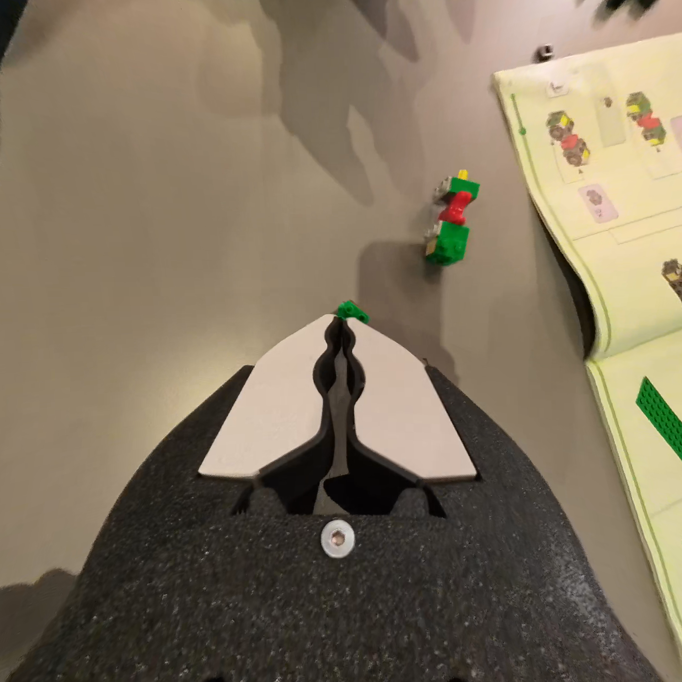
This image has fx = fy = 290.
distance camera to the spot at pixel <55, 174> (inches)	5.9
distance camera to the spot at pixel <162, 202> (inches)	6.2
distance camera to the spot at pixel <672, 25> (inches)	7.7
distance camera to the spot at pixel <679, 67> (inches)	7.6
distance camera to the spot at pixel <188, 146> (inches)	6.3
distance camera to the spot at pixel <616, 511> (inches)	7.1
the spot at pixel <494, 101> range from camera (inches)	7.1
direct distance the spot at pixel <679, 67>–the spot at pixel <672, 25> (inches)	1.2
